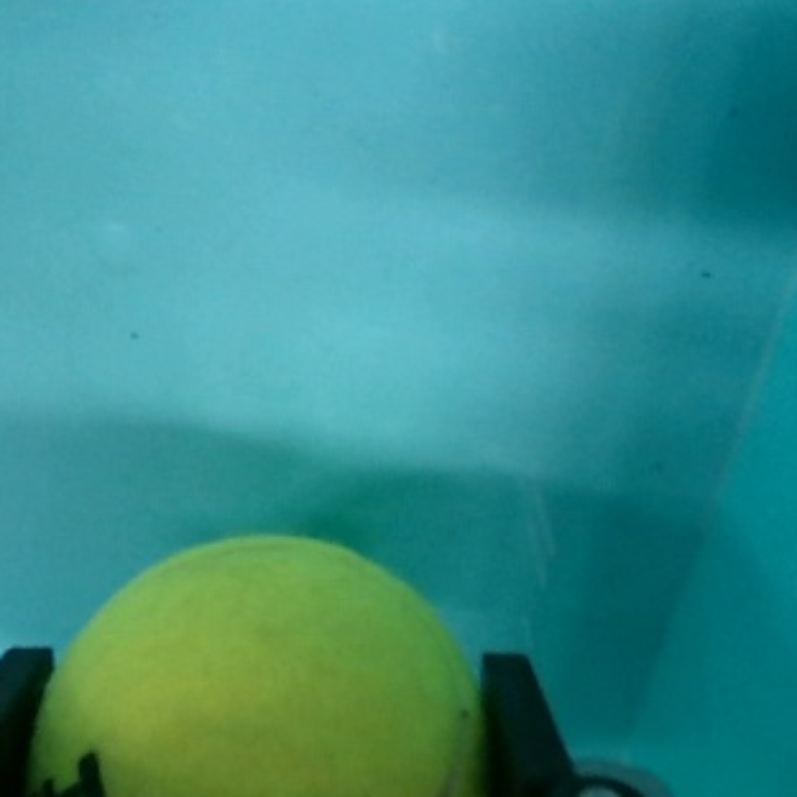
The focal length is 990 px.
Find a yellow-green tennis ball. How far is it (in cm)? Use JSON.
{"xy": [261, 739], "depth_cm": 11.5}
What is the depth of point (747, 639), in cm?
16.6
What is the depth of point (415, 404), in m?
0.17
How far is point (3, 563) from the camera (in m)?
0.19
